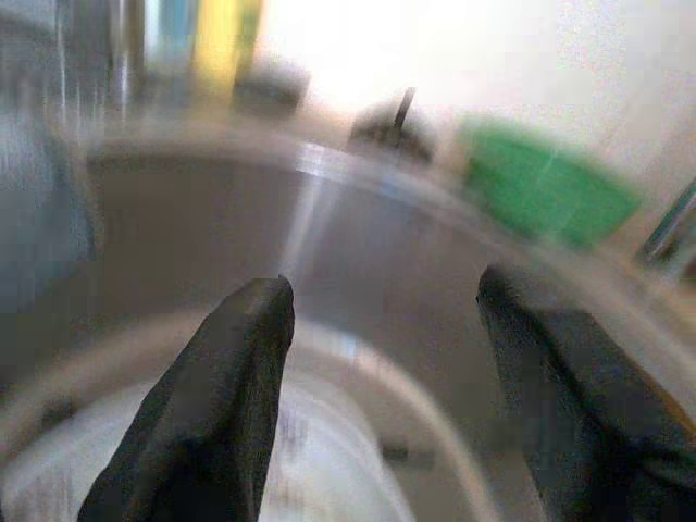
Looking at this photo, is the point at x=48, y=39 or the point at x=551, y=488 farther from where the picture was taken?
the point at x=48, y=39
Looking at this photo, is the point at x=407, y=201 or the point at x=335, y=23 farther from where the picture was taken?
the point at x=335, y=23
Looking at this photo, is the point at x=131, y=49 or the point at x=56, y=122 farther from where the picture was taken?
the point at x=131, y=49
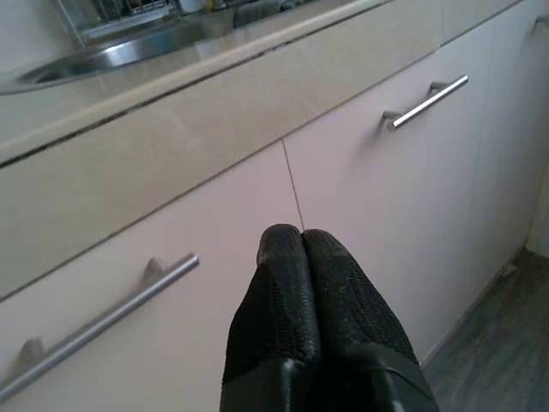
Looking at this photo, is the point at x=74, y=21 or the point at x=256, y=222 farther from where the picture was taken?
the point at x=74, y=21
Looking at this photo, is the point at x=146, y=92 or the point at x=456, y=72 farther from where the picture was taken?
the point at x=456, y=72
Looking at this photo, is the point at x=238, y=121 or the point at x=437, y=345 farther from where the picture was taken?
the point at x=437, y=345
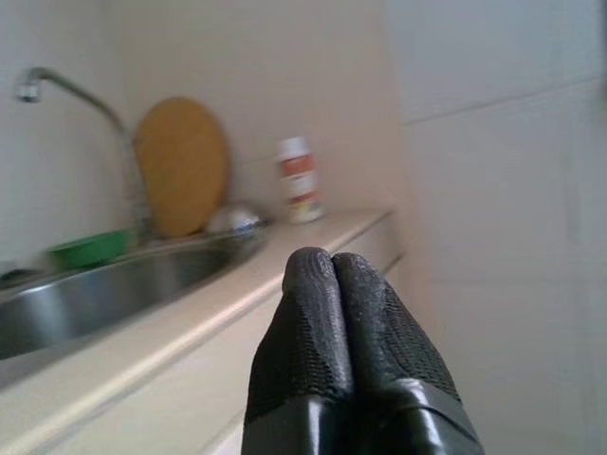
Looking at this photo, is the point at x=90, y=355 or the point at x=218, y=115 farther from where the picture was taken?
the point at x=218, y=115
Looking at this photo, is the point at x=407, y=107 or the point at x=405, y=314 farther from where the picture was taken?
the point at x=407, y=107
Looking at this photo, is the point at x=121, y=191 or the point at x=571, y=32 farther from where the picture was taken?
the point at x=121, y=191
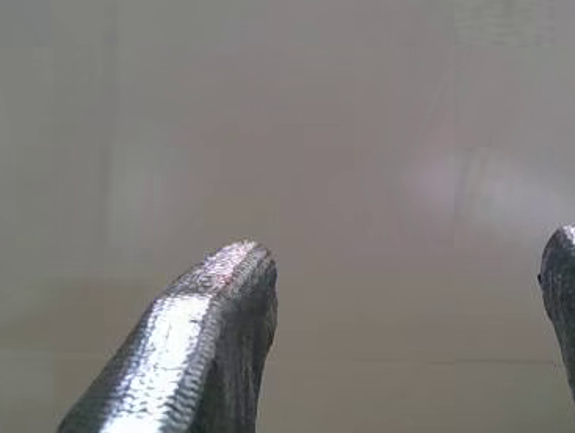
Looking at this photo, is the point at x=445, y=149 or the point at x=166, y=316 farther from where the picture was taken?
the point at x=445, y=149
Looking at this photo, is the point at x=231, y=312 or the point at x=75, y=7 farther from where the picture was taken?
the point at x=75, y=7
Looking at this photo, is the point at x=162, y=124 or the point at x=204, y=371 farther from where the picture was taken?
the point at x=162, y=124
